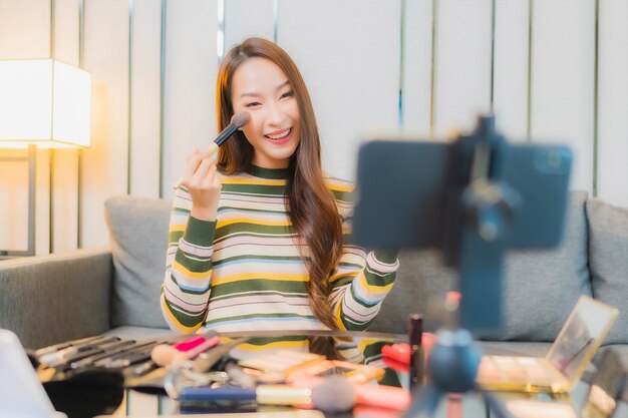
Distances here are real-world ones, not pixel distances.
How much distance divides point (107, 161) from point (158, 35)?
445 mm

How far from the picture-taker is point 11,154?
6.13ft

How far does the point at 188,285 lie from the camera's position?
3.13 feet

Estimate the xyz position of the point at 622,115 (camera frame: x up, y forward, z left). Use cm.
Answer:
(27, 159, -90)

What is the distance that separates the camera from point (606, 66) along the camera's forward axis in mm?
1597

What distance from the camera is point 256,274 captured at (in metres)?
1.02

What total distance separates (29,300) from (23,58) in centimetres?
89

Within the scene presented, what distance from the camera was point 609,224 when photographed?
55.3 inches

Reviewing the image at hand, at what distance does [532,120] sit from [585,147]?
0.56 ft

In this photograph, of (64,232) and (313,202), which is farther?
(64,232)

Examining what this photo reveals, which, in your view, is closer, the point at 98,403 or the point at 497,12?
the point at 98,403

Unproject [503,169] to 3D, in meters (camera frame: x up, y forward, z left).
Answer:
(0.03, 0.37, -0.13)

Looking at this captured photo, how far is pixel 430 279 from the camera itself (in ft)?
4.67

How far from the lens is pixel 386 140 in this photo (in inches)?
14.4

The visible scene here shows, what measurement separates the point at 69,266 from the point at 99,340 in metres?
0.75

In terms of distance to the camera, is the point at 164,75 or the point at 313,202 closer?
the point at 313,202

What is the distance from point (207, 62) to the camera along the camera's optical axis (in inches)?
69.0

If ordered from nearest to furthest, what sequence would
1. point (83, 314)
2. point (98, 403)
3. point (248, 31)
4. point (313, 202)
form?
point (98, 403) < point (313, 202) < point (83, 314) < point (248, 31)

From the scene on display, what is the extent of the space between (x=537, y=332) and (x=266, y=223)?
2.54 ft

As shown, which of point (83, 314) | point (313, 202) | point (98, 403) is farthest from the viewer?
point (83, 314)

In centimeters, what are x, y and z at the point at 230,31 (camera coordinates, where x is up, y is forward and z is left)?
(56, 174, 27)

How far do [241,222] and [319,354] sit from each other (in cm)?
43

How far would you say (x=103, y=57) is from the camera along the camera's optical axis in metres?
1.81
